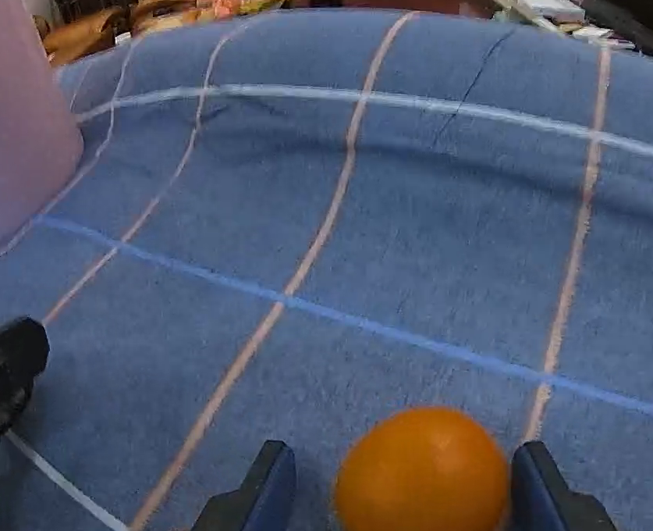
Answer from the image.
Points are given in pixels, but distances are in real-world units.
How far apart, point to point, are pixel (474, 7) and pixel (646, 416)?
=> 380.6 centimeters
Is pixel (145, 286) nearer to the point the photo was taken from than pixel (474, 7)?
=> Yes
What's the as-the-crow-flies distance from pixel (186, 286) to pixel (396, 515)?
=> 12.0 centimeters
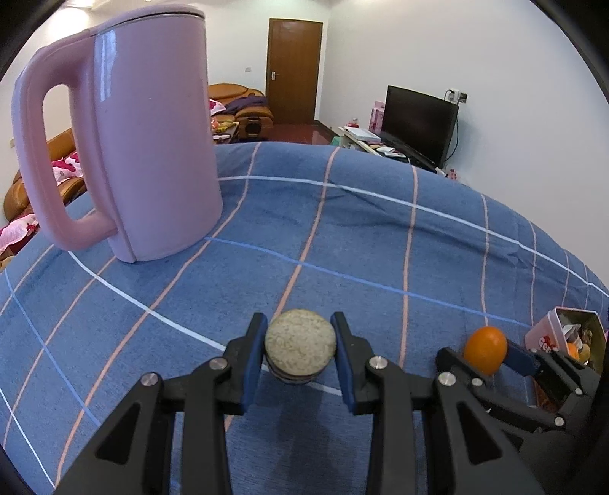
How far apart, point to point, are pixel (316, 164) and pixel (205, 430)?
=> 23.4 centimeters
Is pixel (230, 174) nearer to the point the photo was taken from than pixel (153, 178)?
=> No
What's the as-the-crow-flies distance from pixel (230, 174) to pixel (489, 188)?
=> 138.7 centimeters
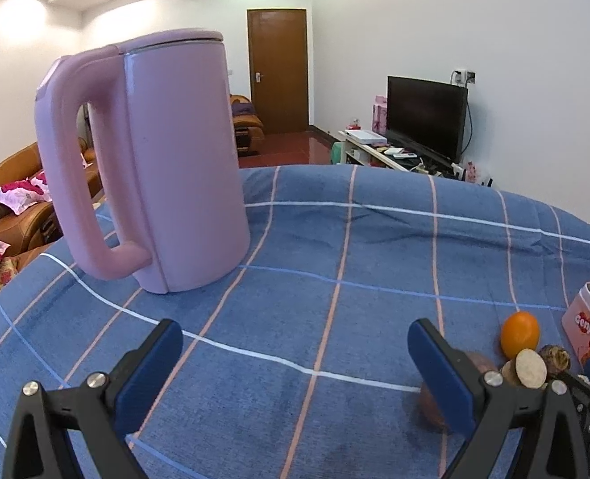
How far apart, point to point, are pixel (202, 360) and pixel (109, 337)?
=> 9.0 centimeters
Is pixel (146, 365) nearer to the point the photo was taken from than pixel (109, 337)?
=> Yes
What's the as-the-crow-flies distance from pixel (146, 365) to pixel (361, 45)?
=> 298.1 centimeters
